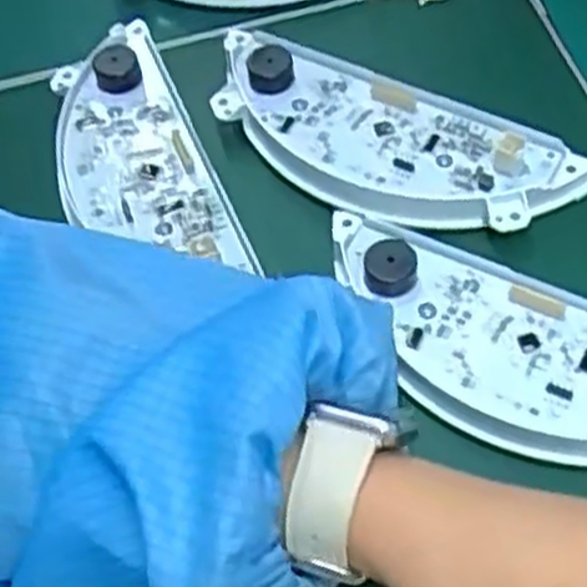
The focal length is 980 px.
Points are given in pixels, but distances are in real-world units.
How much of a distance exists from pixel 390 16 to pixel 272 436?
1.013ft

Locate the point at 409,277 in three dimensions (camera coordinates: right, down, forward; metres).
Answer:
(0.046, -0.006, 0.388)

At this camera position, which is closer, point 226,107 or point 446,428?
point 446,428

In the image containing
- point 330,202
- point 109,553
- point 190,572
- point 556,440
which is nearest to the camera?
point 190,572

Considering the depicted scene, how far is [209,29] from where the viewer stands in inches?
20.18

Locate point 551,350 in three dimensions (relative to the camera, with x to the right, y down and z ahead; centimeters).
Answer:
(9.9, 2.2, 37.4)

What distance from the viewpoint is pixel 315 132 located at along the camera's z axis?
44.1cm

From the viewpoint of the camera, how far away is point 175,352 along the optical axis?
314 mm

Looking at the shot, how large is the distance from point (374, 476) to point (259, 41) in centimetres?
25.4

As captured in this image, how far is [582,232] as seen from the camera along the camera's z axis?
1.406ft

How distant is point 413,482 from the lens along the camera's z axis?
0.297 metres

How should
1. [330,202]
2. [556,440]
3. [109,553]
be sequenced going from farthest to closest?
[330,202], [556,440], [109,553]

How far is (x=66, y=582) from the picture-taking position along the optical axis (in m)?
0.320

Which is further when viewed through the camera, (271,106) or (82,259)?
(271,106)

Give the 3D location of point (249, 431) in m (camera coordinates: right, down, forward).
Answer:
(-0.012, 0.039, 0.277)

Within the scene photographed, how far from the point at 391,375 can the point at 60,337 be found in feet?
0.387

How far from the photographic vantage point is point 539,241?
0.423 m

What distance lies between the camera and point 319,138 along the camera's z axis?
17.28 inches

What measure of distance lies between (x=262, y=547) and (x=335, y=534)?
23 millimetres

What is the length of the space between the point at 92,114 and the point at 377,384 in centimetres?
19.7

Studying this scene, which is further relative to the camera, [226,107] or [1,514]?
[226,107]

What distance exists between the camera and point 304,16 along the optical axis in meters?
0.513

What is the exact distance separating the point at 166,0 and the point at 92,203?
0.483 feet
